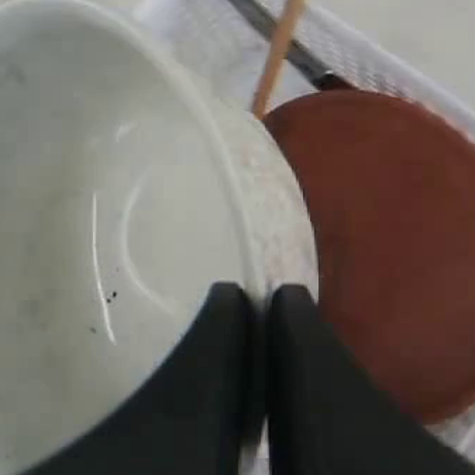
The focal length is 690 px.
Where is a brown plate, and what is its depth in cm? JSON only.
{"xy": [422, 244], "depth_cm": 29.6}
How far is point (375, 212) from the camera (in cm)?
30.6
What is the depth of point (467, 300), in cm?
28.6
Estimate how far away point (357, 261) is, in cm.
31.2
